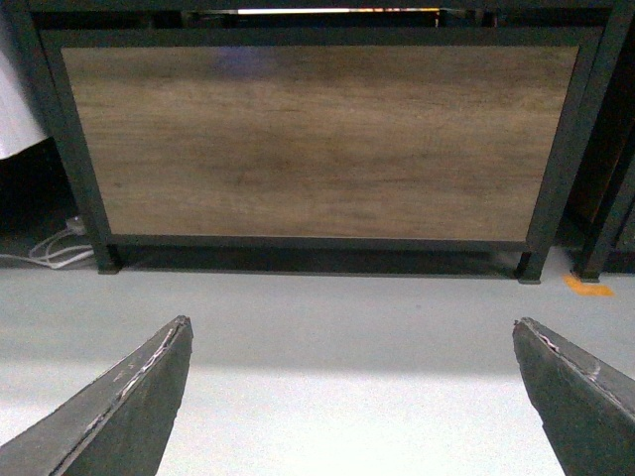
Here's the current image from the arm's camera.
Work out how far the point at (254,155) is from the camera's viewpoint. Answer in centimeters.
81 cm from the camera.
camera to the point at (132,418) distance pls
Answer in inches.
3 in.
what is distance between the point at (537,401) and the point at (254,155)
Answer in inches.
Estimated: 31 in.
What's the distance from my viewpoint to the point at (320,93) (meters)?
The camera is 0.75 m from the point at (320,93).
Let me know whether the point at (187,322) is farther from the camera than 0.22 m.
No
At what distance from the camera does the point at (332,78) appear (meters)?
It's roughly 0.73 m from the lens.
